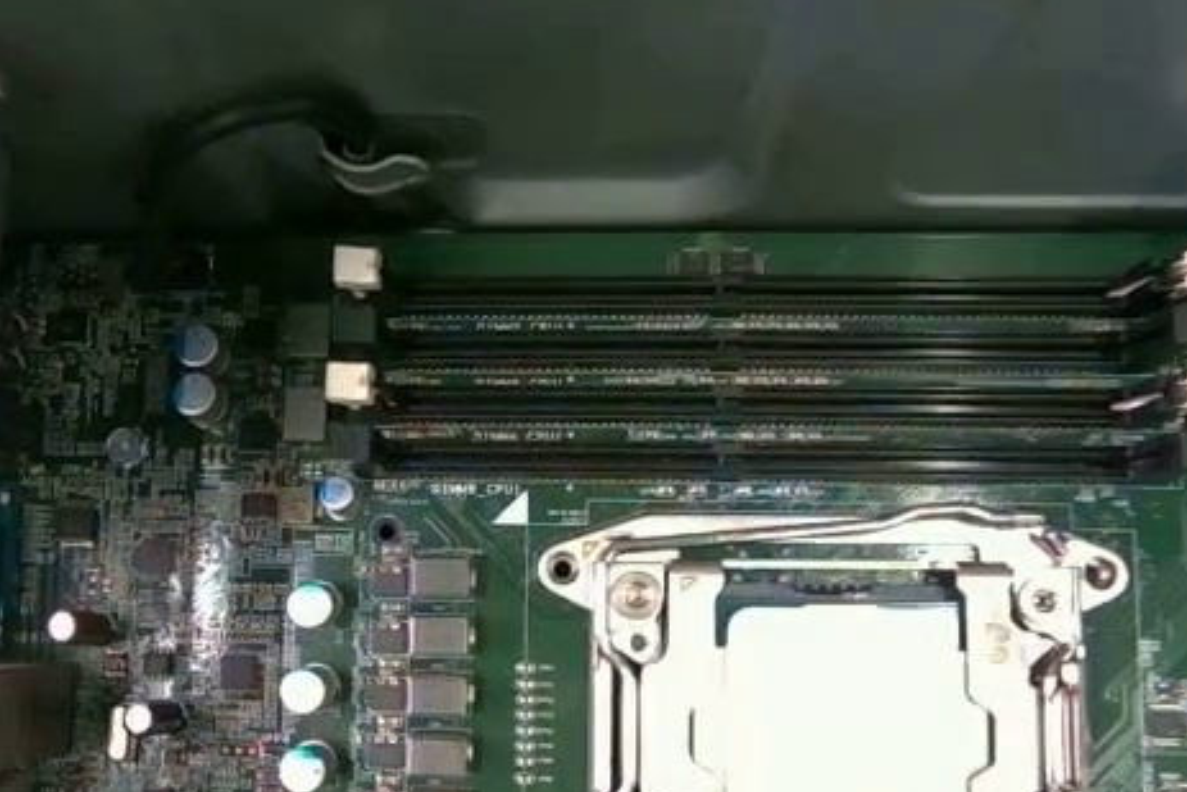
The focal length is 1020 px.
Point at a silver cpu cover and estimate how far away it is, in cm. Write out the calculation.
Position in the image: (837, 698)
Edge pixels: (590, 741), (1082, 724)
Size in pixels = √((1082 - 590)² + (741 - 724)²) = 492 px
Actual size ≈ 8.3 cm
Distance = focal length · actual size / size in pixels = 1020 · 8.3 / 492 = 17.2 cm
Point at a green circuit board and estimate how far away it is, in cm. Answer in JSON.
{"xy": [183, 531], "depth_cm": 18.7}
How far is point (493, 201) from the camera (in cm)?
18.4
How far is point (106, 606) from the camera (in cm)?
18.7
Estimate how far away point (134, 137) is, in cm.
15.9
